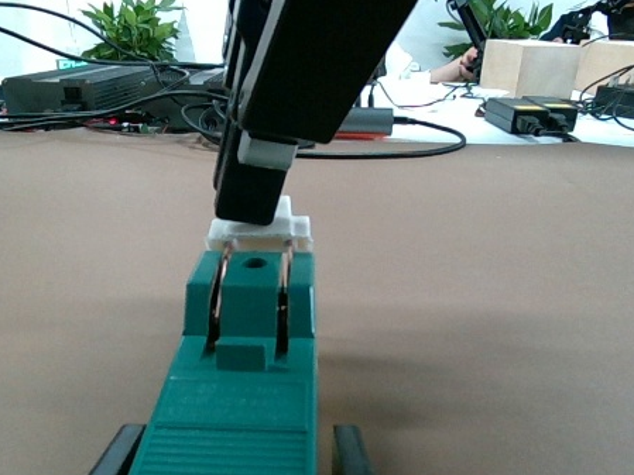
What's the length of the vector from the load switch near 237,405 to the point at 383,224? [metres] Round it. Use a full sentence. A string stretched from the load switch near 237,405 to the point at 383,224 would measure 0.24m.
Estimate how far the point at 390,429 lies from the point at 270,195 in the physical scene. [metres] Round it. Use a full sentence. As the crow flies, the point at 270,195 to the point at 390,429 is 0.09m.
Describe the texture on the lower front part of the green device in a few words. Horizontal parallel ridges
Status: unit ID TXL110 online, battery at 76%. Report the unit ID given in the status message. TXL110
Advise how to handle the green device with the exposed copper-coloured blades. Make sure it is disconnected from power and avoid touching the exposed metal blades.
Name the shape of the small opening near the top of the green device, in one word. Round
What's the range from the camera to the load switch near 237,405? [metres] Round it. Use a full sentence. From where the picture was taken, the load switch near 237,405 is about 0.14m away.
